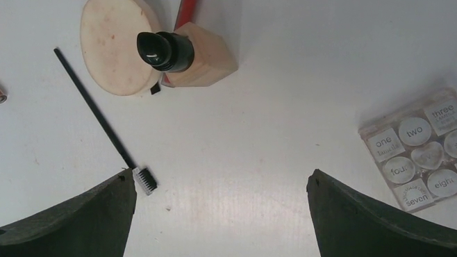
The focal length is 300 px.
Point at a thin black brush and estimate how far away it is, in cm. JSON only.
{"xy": [143, 176], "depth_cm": 29.3}
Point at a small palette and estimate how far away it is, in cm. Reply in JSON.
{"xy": [425, 144], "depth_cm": 20.6}
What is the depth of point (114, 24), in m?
0.251
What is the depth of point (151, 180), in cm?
29.2
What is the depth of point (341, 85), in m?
0.226
